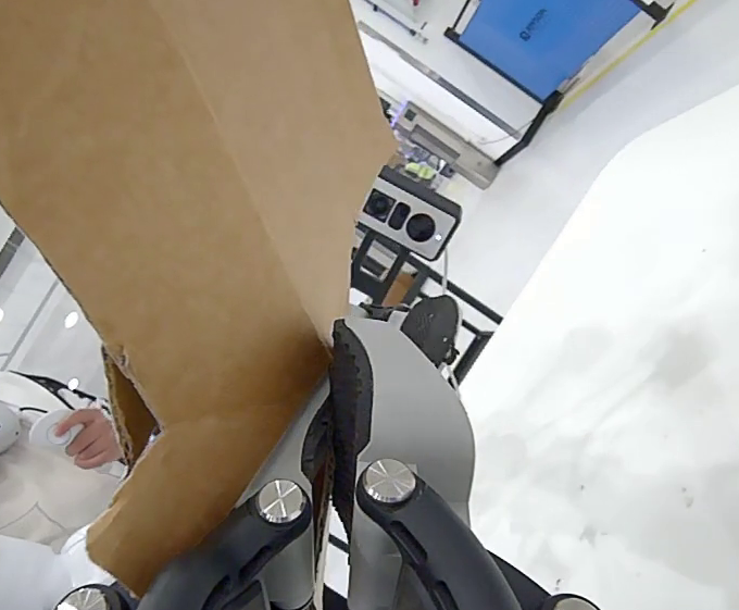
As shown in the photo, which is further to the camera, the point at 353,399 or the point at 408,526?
the point at 353,399

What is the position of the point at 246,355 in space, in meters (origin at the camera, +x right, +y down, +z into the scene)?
(-0.025, 0.009, 0.101)

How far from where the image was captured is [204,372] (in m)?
0.096

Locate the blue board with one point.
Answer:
(556, 0)

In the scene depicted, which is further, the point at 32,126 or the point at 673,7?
the point at 673,7

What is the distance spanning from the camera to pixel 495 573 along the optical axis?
0.239ft

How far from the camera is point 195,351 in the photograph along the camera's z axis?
0.311ft

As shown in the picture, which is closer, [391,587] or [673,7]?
[391,587]

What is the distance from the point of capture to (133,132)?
0.088 m

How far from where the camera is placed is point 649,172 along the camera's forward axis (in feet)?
1.758

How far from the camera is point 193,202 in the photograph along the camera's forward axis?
95 millimetres

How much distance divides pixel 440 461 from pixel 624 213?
20.29 inches

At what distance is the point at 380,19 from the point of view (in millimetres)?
3935

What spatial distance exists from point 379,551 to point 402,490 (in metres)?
0.011

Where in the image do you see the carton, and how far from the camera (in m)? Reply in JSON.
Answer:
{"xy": [177, 150], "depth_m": 0.093}

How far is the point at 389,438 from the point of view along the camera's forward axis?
0.095m

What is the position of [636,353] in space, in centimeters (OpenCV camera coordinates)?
(19.2, 3.5, 38.4)

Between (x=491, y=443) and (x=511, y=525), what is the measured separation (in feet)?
0.398

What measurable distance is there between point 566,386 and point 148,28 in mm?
428
